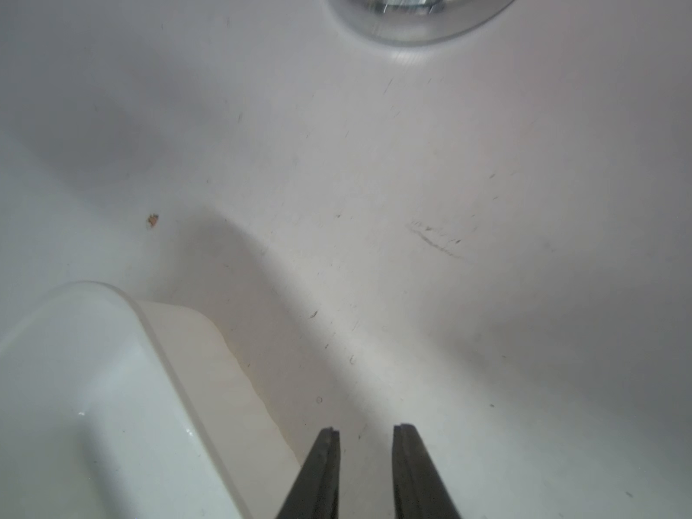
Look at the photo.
Between the point at (x=143, y=209) and the point at (x=520, y=110), the nearer to the camera turns out to be the point at (x=520, y=110).
The vector from the point at (x=65, y=403) to the point at (x=520, y=110) has a length of 32.7cm.
Comparing the point at (x=362, y=331) with the point at (x=286, y=157), the object at greater depth is the point at (x=286, y=157).
The camera's distance to the point at (x=292, y=139) comes out to 19.1cm.
From the viewpoint of this photo, the point at (x=65, y=403) is 18.4cm away.
Measured from the camera, the point at (x=226, y=325) is 18.0cm away.
